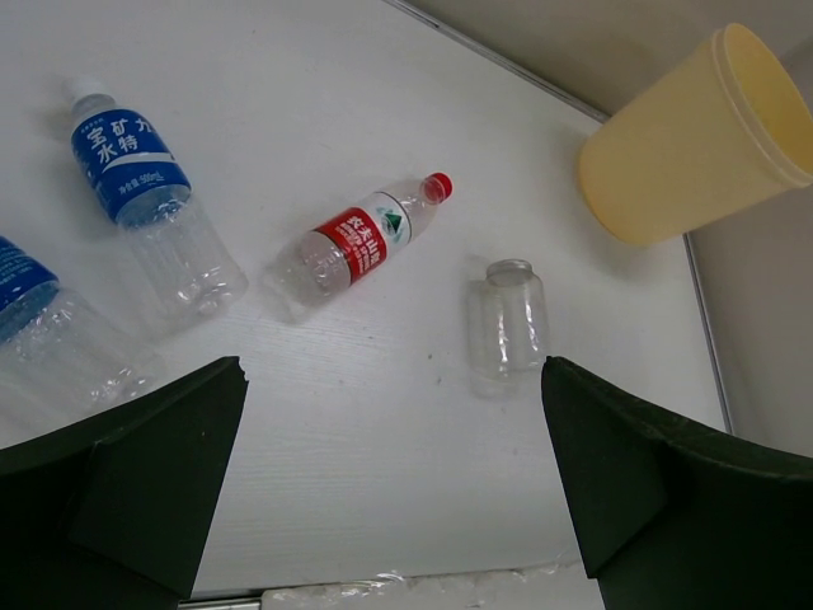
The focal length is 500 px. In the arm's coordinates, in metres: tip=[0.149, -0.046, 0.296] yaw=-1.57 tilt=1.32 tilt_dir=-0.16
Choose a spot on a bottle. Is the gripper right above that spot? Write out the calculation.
Bottle: pixel (136, 178)
Going straight down, the gripper lands at: (210, 457)
Error right in the picture: about -0.089 m
Error up in the picture: about 0.187 m
Picture right, in the arm's axes = (cos(yaw), sin(yaw)) = (cos(-1.57), sin(-1.57)) = (0.001, -1.000)
Picture up, in the arm's axes = (-sin(yaw), cos(yaw)) = (1.000, 0.001)
Move = error right * picture right + error up * picture up = -0.089 * (0.001, -1.000) + 0.187 * (1.000, 0.001) = (0.187, 0.089) m
Goal = tip + move = (0.149, -0.046) + (0.187, 0.089) = (0.336, 0.043) m
Distance to move = sqrt(0.187^2 + 0.089^2) = 0.207 m
Lined up (within 0.02 m)? 0.207 >= 0.02, so no
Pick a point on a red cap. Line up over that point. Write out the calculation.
Red cap: pixel (438, 183)
Going straight down, the gripper lands at: (210, 457)
Error right in the picture: about 0.191 m
Error up in the picture: about 0.297 m
Picture right, in the arm's axes = (cos(yaw), sin(yaw)) = (cos(-1.57), sin(-1.57)) = (0.001, -1.000)
Picture up, in the arm's axes = (-sin(yaw), cos(yaw)) = (1.000, 0.001)
Move = error right * picture right + error up * picture up = 0.191 * (0.001, -1.000) + 0.297 * (1.000, 0.001) = (0.297, -0.191) m
Goal = tip + move = (0.149, -0.046) + (0.297, -0.191) = (0.446, -0.237) m
Distance to move = sqrt(0.297^2 + (-0.191)^2) = 0.353 m
Already lined up (within 0.02 m)? 0.353 >= 0.02, so no
